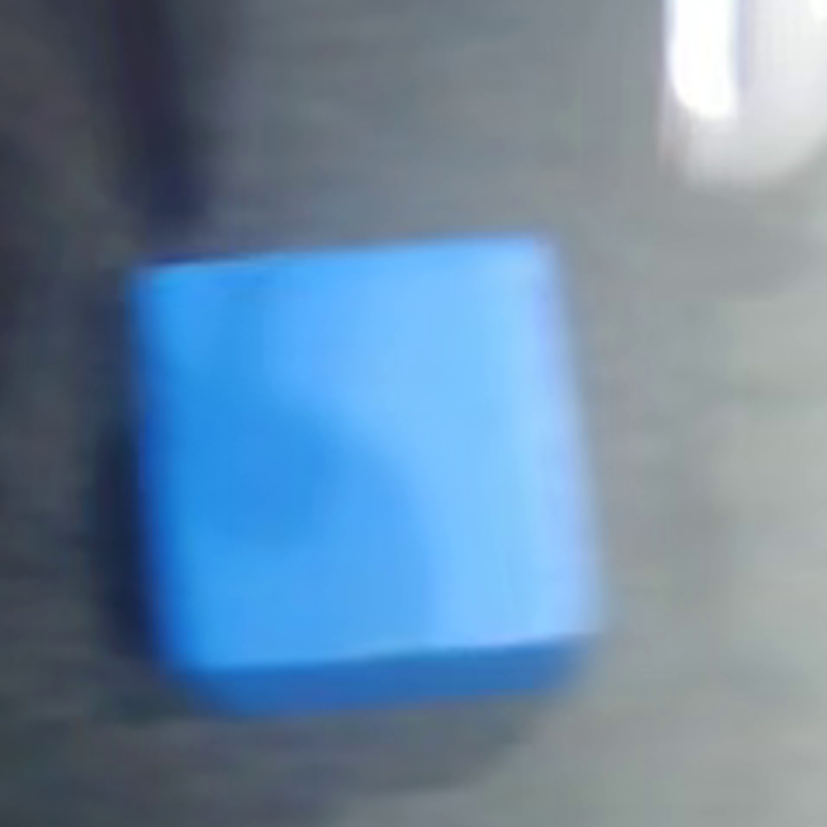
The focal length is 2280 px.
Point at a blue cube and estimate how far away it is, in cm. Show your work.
Pixel: (368, 500)
Edges: (345, 250), (383, 705)
Size in pixels = sqrt((383 - 345)**2 + (705 - 250)**2) = 457 px
True size ~ 3.8 cm
Depth = focal length * true size / size in pixels = 2280 * 3.8 / 457 = 19.0 cm
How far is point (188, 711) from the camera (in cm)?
19.6
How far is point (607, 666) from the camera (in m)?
0.197
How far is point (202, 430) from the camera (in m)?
0.174
